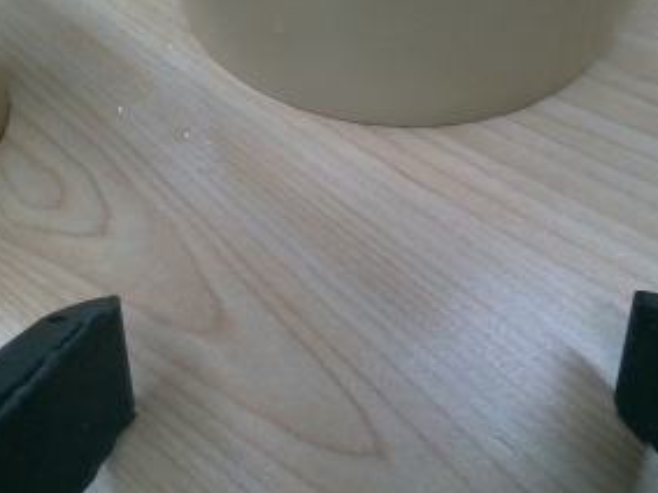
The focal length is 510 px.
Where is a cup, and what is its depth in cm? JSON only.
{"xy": [389, 59], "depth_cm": 11.0}
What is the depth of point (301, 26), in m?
0.108
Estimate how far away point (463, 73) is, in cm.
11.3
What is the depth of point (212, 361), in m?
0.100
